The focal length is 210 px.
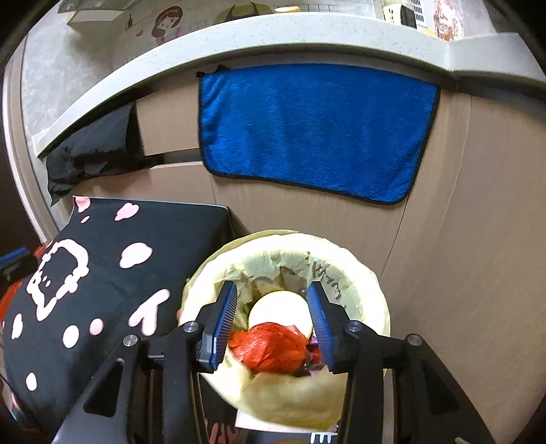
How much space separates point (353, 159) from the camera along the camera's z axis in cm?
29.1

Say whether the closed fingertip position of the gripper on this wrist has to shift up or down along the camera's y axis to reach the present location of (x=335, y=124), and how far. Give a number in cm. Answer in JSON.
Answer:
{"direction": "up", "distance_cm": 19.2}

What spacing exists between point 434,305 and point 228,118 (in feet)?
1.496

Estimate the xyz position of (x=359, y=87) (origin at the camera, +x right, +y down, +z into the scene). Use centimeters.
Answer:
(12.3, -20.2, 22.4)

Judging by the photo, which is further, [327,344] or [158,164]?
[158,164]

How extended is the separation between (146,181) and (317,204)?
0.377 meters

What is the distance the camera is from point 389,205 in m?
0.325

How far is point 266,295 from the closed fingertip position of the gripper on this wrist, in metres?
0.191

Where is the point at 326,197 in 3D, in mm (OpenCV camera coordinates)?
(94, -59, 346)

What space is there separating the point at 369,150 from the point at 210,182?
0.284 meters

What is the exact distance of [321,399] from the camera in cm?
13.6

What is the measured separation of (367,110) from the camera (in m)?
0.241

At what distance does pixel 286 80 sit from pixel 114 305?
0.409m

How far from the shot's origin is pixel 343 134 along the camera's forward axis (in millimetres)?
272

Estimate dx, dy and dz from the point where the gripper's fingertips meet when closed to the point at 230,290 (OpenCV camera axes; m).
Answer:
(-0.023, -0.006, -0.023)

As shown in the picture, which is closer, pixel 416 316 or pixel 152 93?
pixel 152 93

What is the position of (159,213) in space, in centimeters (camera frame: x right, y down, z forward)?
(-24.3, -4.0, 40.7)

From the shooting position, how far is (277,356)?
173mm

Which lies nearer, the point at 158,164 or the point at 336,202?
the point at 336,202

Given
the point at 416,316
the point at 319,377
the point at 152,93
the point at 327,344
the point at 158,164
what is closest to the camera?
the point at 327,344

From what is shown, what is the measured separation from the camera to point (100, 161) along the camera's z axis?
0.355 metres

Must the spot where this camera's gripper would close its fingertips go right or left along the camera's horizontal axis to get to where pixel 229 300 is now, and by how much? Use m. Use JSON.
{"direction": "left", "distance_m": 0.022}

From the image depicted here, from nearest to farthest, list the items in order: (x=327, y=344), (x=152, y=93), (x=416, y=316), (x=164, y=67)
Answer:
1. (x=327, y=344)
2. (x=164, y=67)
3. (x=152, y=93)
4. (x=416, y=316)

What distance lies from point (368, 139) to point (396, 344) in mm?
287

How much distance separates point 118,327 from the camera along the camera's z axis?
7.98 inches

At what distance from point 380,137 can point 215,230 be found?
0.308m

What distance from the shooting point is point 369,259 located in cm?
40.2
